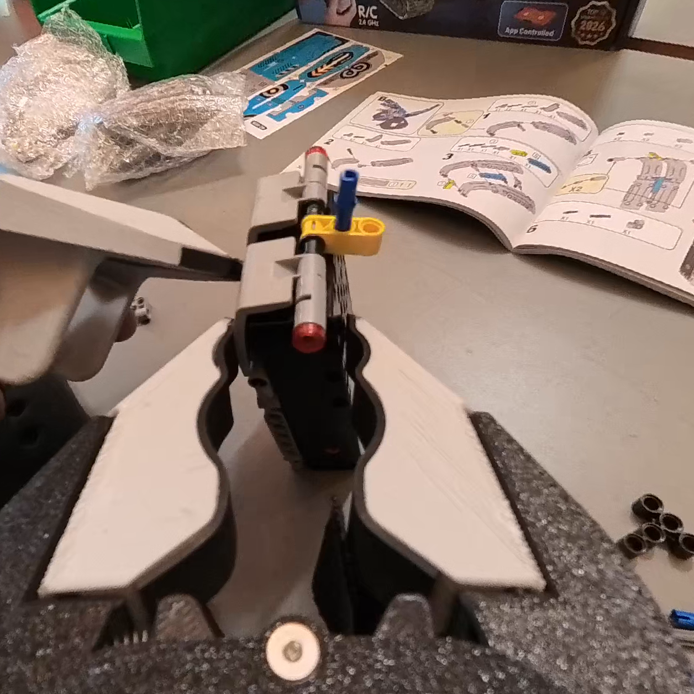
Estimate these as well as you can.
The point at column 622, row 419 lies at roughly 20.7 cm from the camera.
The segment joining the point at column 538, row 284 and the point at column 58, row 106 has a length of 42.2 cm.
Between the point at column 639, row 395 and the point at column 450, row 511, the one lying at greater depth is the point at column 639, row 395.
From where the picture was taken, the point at column 58, row 106 is about 38.1 cm away.
In camera coordinates, the point at column 237, row 613 has a depth of 16.7 cm.
The point at column 538, row 284 is at a depth of 25.7 cm.
The range from the camera to the point at column 390, row 99 is 38.7 cm.
